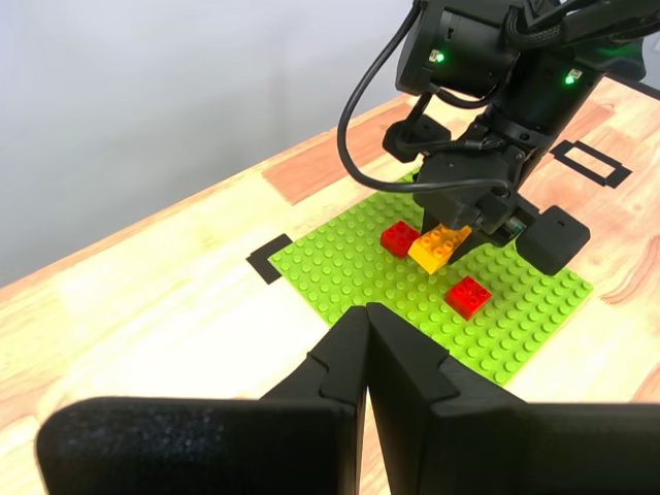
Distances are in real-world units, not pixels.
The distance of pixel (183, 316) from pixel (519, 30) is about 37.0cm.
The camera is separated from pixel (106, 308) by 40.8cm.
Straight-line distance, pixel (337, 37) to pixel (572, 299): 103.1cm.
